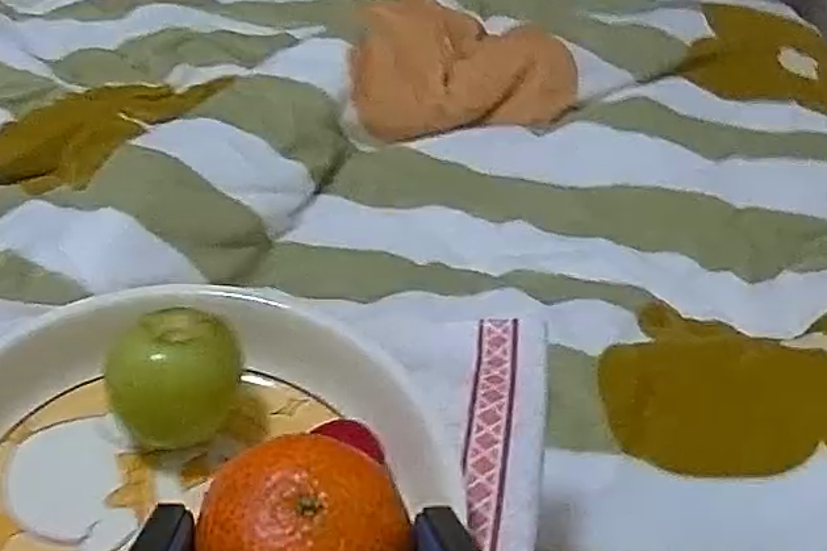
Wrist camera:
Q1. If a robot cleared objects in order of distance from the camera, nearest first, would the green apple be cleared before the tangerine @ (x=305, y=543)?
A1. No

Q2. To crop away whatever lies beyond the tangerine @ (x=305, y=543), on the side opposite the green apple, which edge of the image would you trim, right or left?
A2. Right

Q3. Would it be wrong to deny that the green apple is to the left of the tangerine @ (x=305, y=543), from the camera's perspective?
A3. Yes

